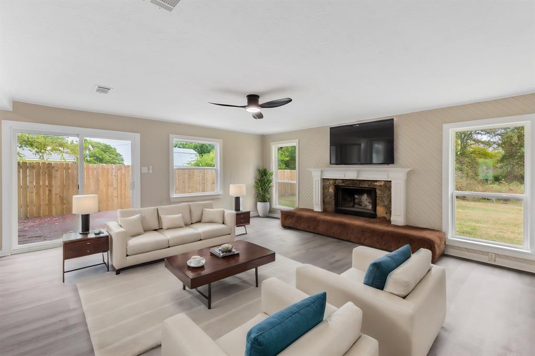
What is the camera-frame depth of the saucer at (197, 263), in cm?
274.2
